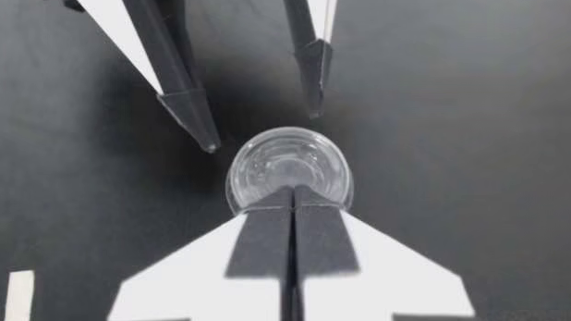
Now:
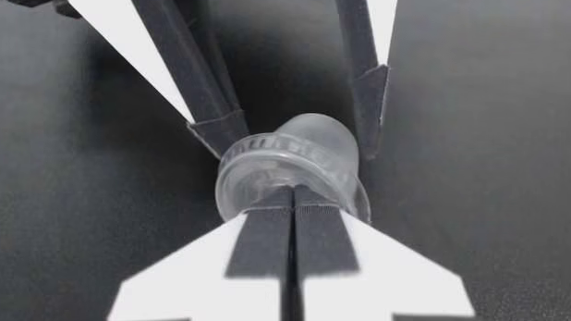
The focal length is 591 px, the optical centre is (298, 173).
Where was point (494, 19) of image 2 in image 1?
[454, 75]
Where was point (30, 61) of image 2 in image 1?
[74, 115]
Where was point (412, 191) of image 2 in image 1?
[385, 217]
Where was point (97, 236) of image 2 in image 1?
[132, 255]
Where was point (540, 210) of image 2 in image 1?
[490, 231]
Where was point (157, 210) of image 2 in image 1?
[179, 234]
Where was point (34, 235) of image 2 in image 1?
[82, 255]
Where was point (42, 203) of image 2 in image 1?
[87, 230]
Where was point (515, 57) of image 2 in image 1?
[470, 107]
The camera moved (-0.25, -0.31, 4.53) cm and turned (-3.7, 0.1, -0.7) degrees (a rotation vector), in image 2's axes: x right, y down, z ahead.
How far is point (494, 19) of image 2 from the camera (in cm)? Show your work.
Same point in image 1: (454, 75)
Lens distortion: small
Without the rotation = (454, 75) rotated by (3.7, -0.1, 0.7) degrees = (456, 37)
Shift in x = 456 - 494 = -38 px
Pixels from centre = 456 - 298 = 158 px
Depth = (focal length × move right - pixels from centre × move ahead) / shift = (591 × (-0.25) - 158 × 4.53) / (-38) = (-147.75 - 715.74) / (-38) = -863.49 / (-38) = 22.7 cm
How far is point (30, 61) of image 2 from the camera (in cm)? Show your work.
Same point in image 1: (74, 115)
Lens distortion: small
Without the rotation = (74, 115) rotated by (3.7, -0.1, 0.7) degrees = (72, 73)
Shift in x = 72 - 30 = 42 px
Pixels from centre = 72 - 298 = -226 px
Depth = (focal length × move right - pixels from centre × move ahead) / shift = (591 × (-0.25) - (-226) × 4.53) / 42 = (-147.75 - (-1023.78)) / 42 = 876.03 / 42 = 20.9 cm
